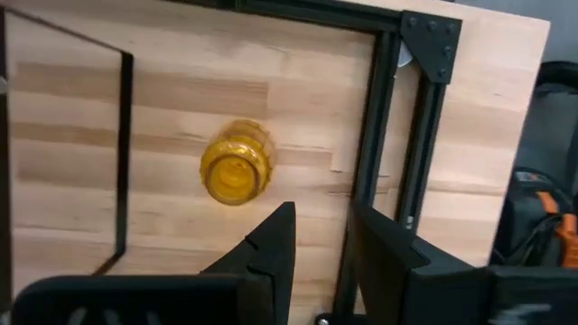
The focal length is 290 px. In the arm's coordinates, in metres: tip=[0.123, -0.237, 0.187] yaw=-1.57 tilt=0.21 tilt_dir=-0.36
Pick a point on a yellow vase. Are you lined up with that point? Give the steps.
Yellow vase: at (237, 161)
Where the gripper would land: (290, 149)
Gap right in the picture: about -0.044 m
Gap up in the picture: about 0.003 m
Picture right, in the arm's axes = (cos(yaw), sin(yaw)) = (cos(-1.57), sin(-1.57)) = (0.001, -1.000)
Picture up, in the arm's axes = (-sin(yaw), cos(yaw)) = (1.000, 0.001)
Move = gap right * picture right + gap up * picture up = -0.044 * (0.001, -1.000) + 0.003 * (1.000, 0.001) = (0.003, 0.044) m
Target = tip + move = (0.123, -0.237) + (0.003, 0.044) = (0.126, -0.193) m
Distance to move = sqrt(0.003^2 + 0.044^2) = 0.044 m
Lined up (within 0.02 m)? 0.044 >= 0.02, so no
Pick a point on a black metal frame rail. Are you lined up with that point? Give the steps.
Black metal frame rail: at (428, 32)
Where the gripper would land: (290, 149)
Gap right in the picture: about 0.129 m
Gap up in the picture: about 0.114 m
Picture right, in the arm's axes = (cos(yaw), sin(yaw)) = (cos(-1.57), sin(-1.57)) = (0.001, -1.000)
Picture up, in the arm's axes = (-sin(yaw), cos(yaw)) = (1.000, 0.001)
Move = gap right * picture right + gap up * picture up = 0.129 * (0.001, -1.000) + 0.114 * (1.000, 0.001) = (0.114, -0.129) m
Target = tip + move = (0.123, -0.237) + (0.114, -0.129) = (0.237, -0.366) m
Distance to move = sqrt(0.114^2 + (-0.129)^2) = 0.172 m
Lined up (within 0.02 m)? 0.172 >= 0.02, so no
